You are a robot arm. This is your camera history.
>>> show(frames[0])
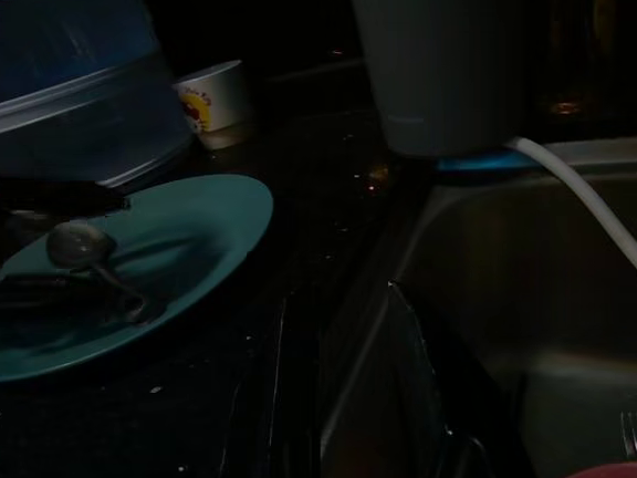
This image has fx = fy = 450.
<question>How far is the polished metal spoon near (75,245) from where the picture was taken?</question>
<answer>around 32 centimeters</answer>
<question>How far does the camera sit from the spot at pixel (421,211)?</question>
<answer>around 34 centimeters</answer>
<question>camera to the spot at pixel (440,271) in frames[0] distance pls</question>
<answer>around 34 centimeters</answer>
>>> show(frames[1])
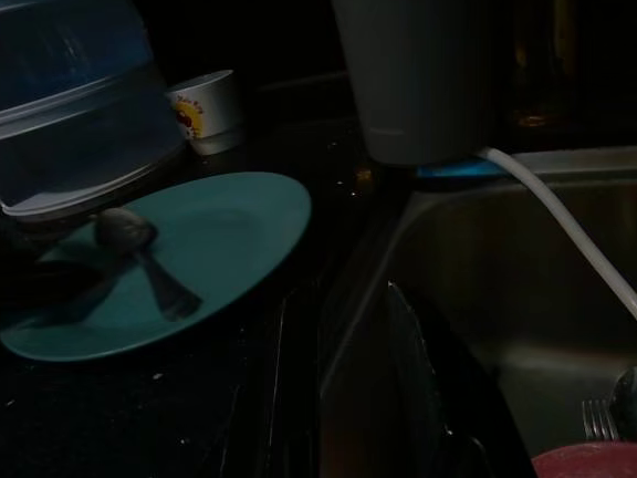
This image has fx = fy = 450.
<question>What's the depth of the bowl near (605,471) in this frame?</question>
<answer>around 32 centimeters</answer>
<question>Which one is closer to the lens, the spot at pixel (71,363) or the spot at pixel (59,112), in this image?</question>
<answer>the spot at pixel (71,363)</answer>
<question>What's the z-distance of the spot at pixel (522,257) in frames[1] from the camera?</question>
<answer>around 39 centimeters</answer>
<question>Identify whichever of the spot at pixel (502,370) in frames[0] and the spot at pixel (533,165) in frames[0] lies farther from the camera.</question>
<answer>the spot at pixel (502,370) in frames[0]</answer>
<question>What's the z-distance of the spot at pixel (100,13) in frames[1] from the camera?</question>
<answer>around 48 centimeters</answer>
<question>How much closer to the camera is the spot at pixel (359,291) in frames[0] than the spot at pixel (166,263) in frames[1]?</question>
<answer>6 centimeters</answer>
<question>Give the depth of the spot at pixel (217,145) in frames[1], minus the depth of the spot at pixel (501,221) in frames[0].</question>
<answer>19 centimeters</answer>
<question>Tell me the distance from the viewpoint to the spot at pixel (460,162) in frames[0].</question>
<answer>around 36 centimeters</answer>
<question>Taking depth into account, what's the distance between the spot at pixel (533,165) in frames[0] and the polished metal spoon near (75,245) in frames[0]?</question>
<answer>around 35 centimeters</answer>
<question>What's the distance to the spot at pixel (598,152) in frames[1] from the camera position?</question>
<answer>around 35 centimeters</answer>
